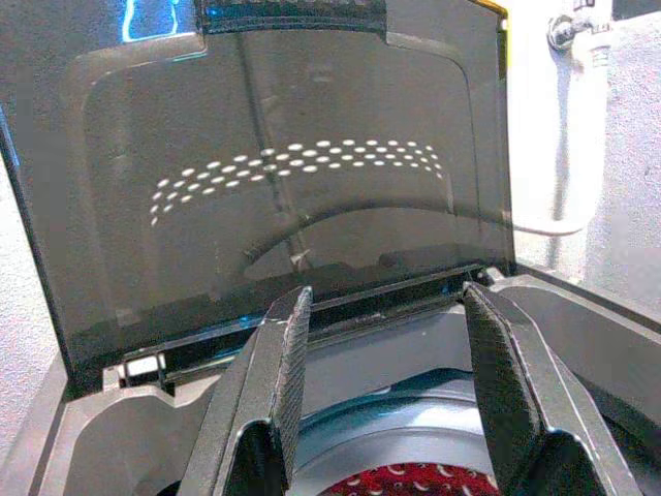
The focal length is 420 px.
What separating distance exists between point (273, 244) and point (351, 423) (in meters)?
0.244

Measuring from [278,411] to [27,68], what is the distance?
312 millimetres

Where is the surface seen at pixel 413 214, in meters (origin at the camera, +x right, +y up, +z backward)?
(0.079, 0.028, -0.414)

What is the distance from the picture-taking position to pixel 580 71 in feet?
2.129

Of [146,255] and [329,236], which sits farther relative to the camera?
[329,236]

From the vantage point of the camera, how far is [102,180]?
0.301m

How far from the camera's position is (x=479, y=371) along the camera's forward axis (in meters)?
0.095

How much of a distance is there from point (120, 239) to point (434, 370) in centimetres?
35.7

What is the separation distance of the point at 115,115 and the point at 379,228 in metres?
0.239

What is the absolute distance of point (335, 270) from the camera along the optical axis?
15.51 inches

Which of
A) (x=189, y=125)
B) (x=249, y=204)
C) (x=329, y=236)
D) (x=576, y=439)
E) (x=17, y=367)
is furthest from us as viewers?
(x=17, y=367)

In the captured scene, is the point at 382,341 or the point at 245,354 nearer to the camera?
the point at 245,354

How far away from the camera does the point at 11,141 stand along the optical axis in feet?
0.905

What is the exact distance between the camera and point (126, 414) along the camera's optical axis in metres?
0.294

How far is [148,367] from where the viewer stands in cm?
32.3

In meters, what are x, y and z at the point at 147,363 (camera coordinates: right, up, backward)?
(-0.145, -0.094, -0.324)

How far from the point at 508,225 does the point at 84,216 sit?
39.8 cm

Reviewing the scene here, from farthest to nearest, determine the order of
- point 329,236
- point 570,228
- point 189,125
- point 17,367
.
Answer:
point 570,228
point 17,367
point 329,236
point 189,125

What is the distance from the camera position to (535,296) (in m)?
0.409

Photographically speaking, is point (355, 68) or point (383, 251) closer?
point (355, 68)

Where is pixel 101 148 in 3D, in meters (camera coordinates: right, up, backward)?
(-0.164, 0.067, -0.296)

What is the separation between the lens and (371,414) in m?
0.482

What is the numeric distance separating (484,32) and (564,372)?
413 millimetres
